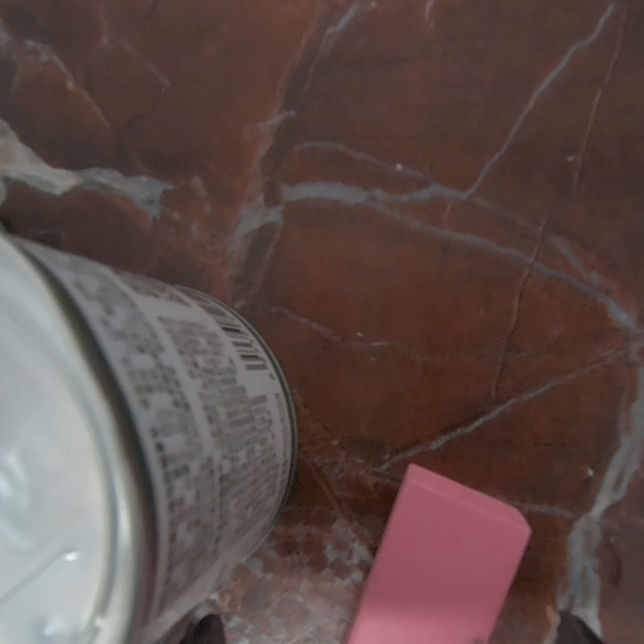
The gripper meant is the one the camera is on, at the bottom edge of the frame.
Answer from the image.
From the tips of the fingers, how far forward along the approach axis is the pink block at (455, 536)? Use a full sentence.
The remaining forward travel before the fingers are even with the pink block at (455, 536) is 0.9 cm.
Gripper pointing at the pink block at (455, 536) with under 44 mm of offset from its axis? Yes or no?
yes
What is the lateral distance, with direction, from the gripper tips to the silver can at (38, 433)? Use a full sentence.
The lateral move that lines the hand up with the silver can at (38, 433) is 4.2 cm to the left.
